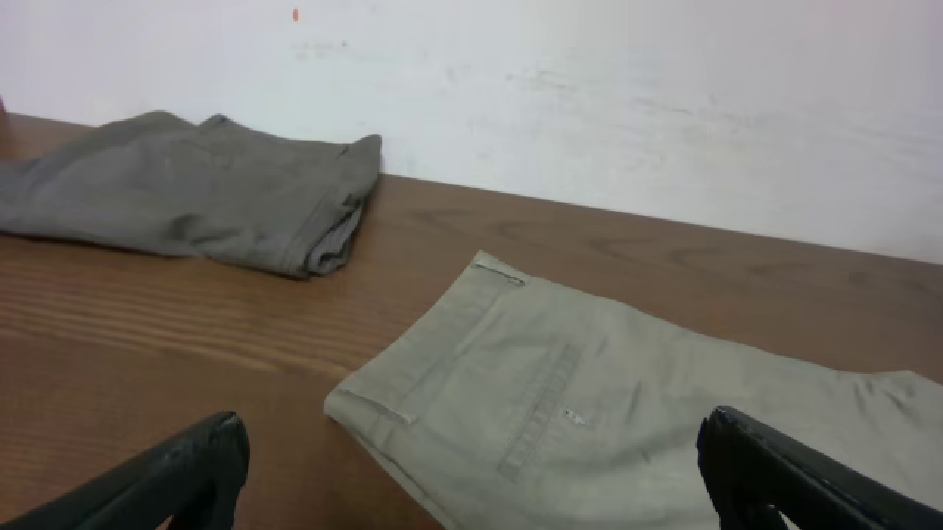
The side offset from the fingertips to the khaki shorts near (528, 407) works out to 36 millimetres right.
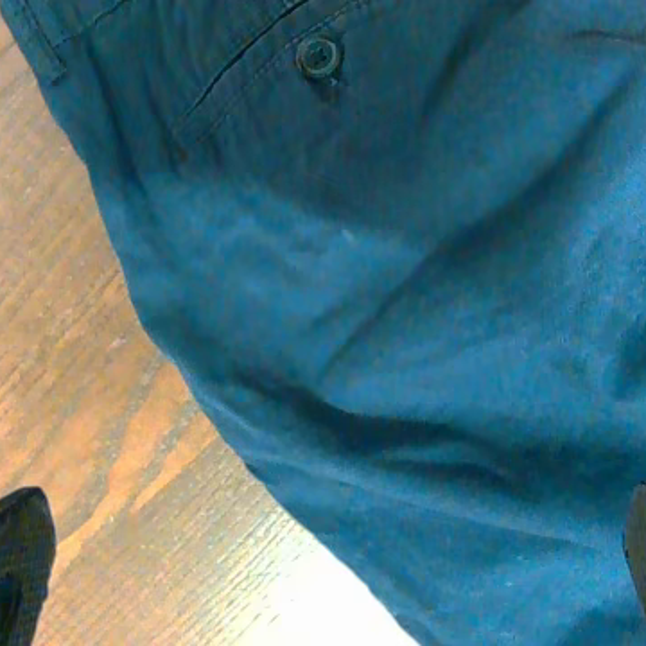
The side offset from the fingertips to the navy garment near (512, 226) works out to 55 millimetres right.
